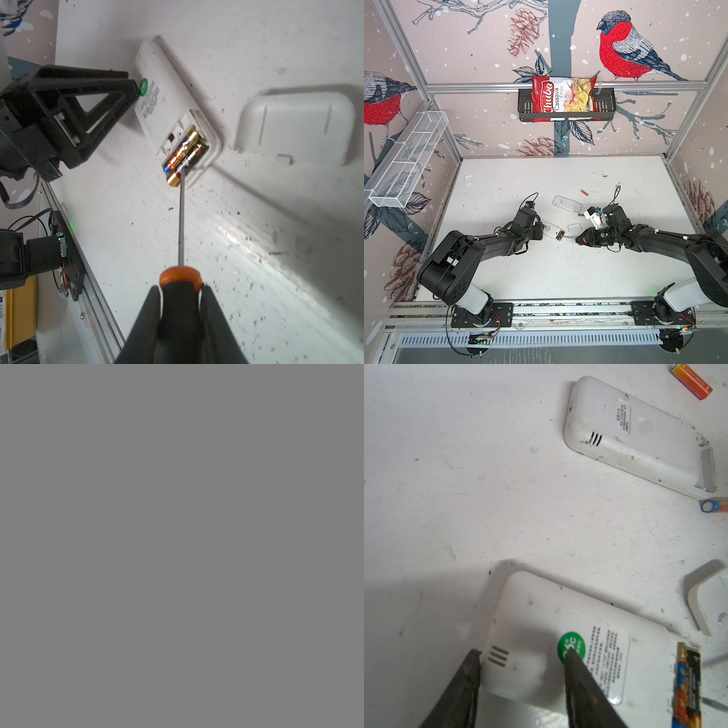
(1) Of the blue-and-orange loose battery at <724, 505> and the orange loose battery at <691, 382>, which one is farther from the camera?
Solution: The orange loose battery.
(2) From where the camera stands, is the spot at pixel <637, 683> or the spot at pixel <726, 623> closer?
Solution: The spot at pixel <637, 683>.
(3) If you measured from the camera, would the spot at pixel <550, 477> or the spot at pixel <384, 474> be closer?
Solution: The spot at pixel <384, 474>.
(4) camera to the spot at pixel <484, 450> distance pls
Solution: Around 4.8 in.
